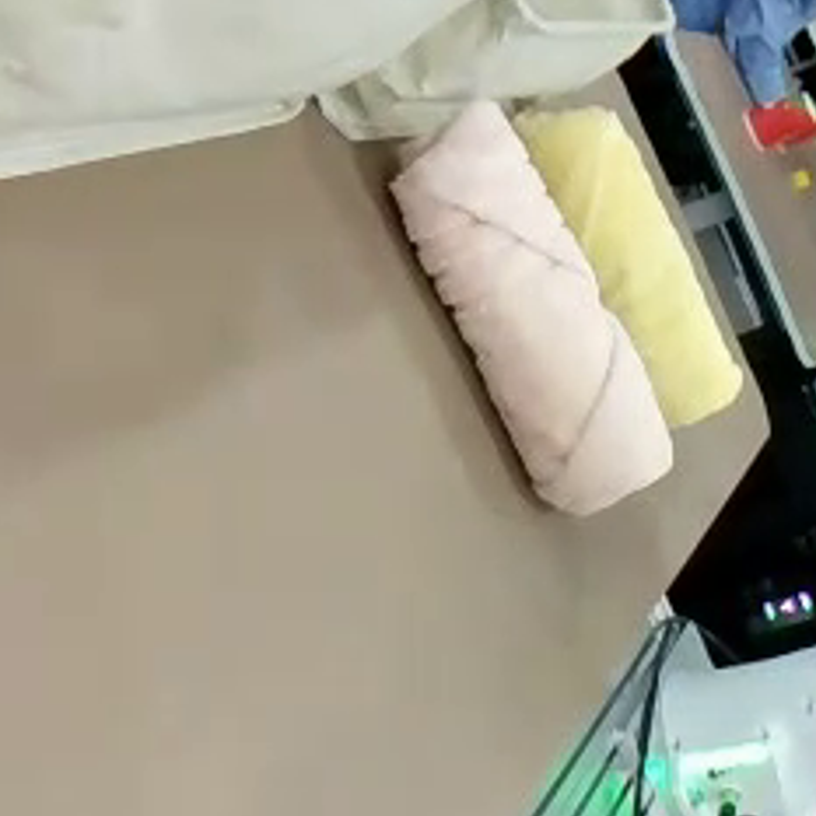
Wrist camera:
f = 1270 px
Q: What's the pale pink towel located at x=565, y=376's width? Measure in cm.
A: Maybe 7.3 cm.
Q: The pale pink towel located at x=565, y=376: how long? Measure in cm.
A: Somewhere around 20.5 cm.
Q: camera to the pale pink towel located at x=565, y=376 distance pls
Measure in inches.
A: About 24.8 in from the camera.
